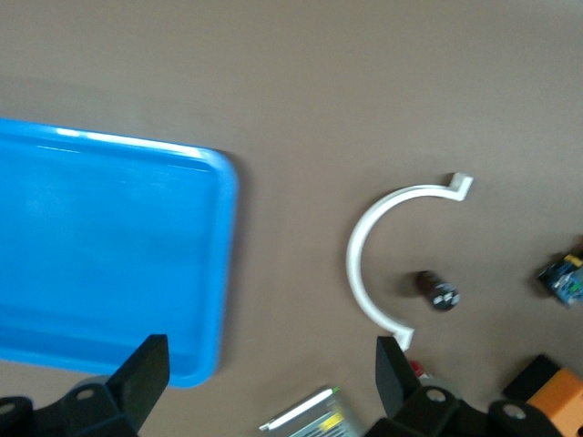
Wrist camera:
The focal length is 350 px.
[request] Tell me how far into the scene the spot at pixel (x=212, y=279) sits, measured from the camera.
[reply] I'd estimate 0.373 m.
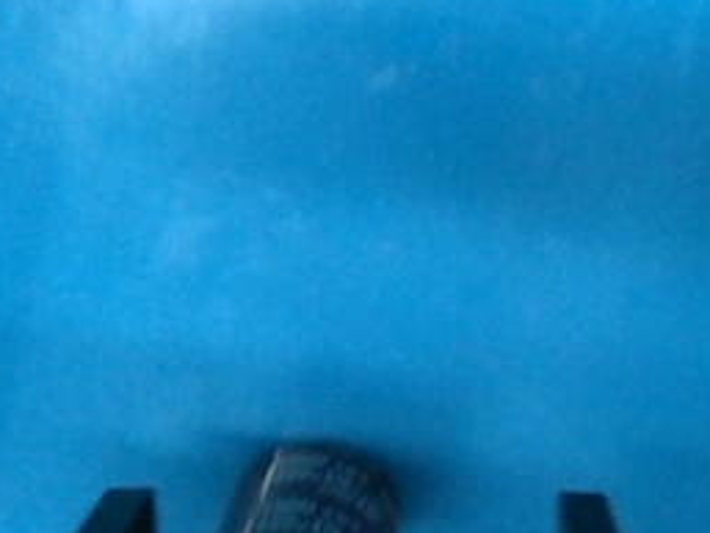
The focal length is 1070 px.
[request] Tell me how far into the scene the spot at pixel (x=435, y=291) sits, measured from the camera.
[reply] I'd estimate 0.180 m.
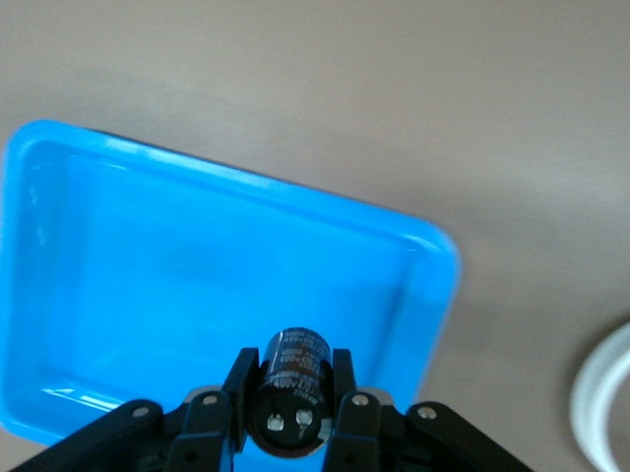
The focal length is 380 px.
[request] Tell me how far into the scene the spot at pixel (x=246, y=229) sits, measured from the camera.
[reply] I'd estimate 0.296 m.
